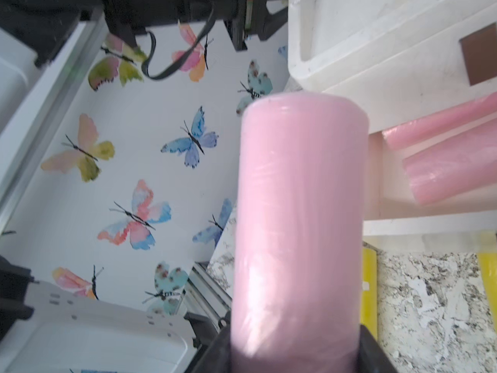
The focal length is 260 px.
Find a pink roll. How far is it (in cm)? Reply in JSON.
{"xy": [303, 131], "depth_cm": 8.0}
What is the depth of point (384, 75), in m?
0.21
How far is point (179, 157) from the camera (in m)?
0.62
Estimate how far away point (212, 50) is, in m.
0.64
